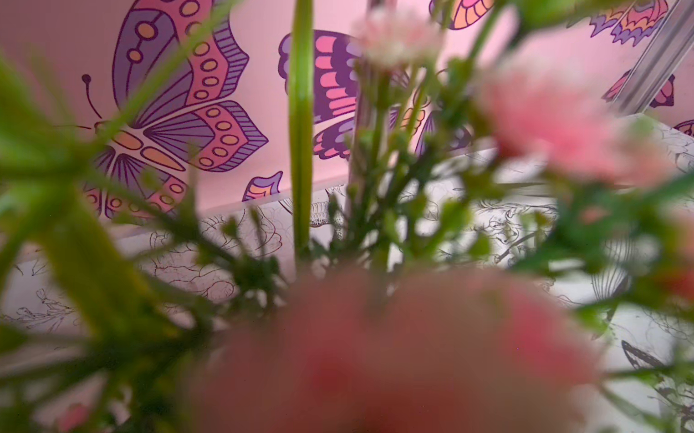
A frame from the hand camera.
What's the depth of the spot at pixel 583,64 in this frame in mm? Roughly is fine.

About 457 millimetres

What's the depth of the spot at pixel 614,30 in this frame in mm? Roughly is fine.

About 442 millimetres

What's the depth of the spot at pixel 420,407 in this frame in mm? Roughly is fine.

About 41 millimetres

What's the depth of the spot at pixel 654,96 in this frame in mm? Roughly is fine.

About 512 millimetres

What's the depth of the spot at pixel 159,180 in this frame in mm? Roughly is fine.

About 322 millimetres

